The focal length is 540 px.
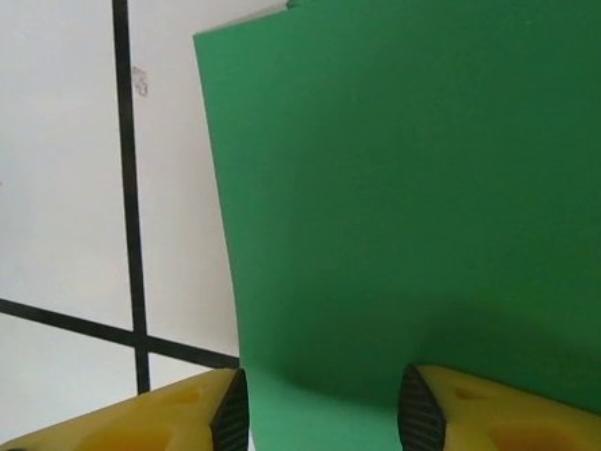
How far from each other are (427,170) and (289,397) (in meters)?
0.05

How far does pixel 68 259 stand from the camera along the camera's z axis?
12.4cm

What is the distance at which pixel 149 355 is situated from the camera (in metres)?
0.12

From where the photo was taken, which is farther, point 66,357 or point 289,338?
point 66,357

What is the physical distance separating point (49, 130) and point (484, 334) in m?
0.10

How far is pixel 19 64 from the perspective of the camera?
0.383 ft

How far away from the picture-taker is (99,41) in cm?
10.6

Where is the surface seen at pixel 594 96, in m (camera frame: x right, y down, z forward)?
(0.039, -0.017, 0.069)

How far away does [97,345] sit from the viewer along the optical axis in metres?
0.13

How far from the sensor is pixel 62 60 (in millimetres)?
111

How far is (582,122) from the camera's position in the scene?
0.07 m

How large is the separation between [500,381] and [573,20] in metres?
0.06

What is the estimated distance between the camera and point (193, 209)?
0.10 meters

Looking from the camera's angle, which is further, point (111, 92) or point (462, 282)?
point (111, 92)

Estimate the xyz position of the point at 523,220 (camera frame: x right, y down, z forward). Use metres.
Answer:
(0.033, -0.001, 0.077)

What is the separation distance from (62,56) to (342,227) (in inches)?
2.76

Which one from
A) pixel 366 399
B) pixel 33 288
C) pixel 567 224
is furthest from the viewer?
pixel 33 288
